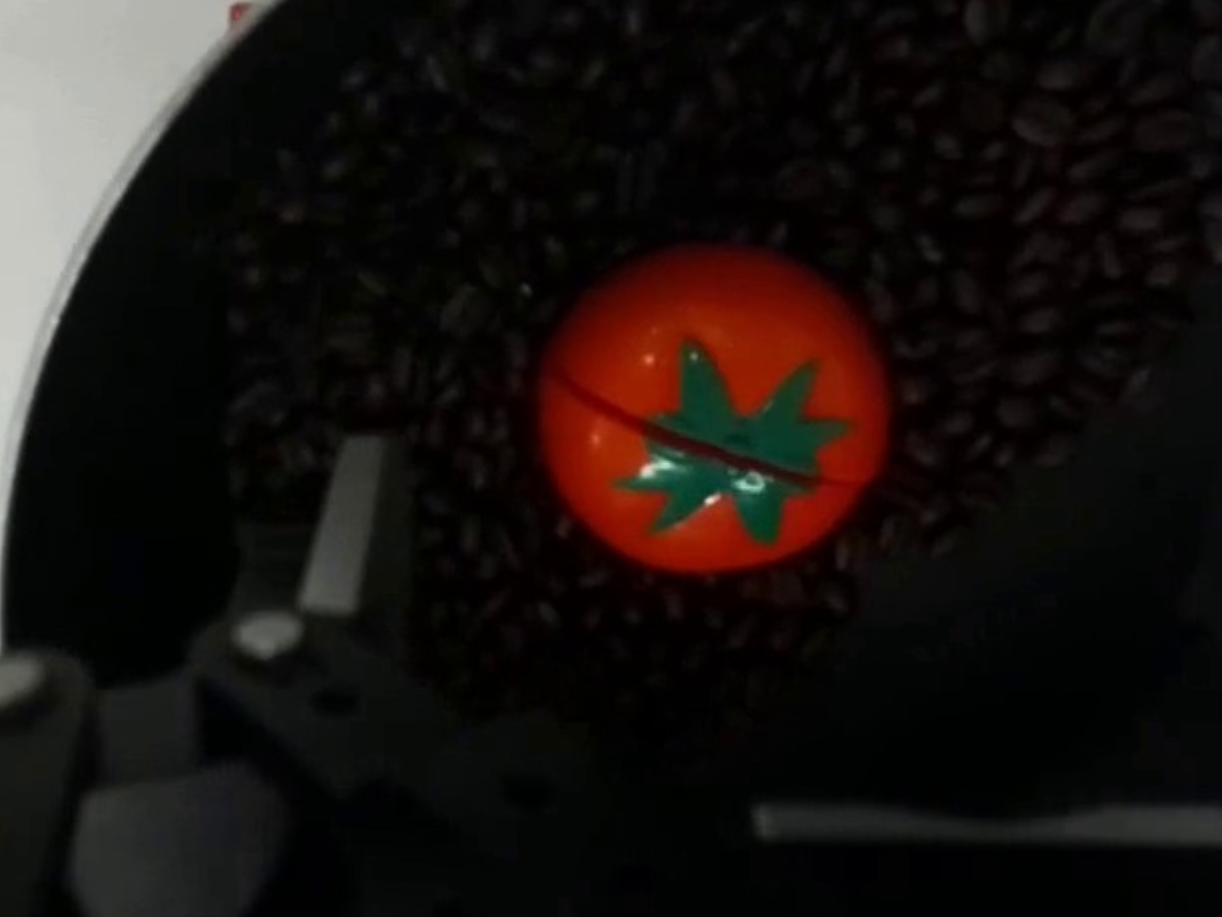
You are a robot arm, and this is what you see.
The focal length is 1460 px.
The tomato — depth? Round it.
25cm
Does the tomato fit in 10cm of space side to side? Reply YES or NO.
YES
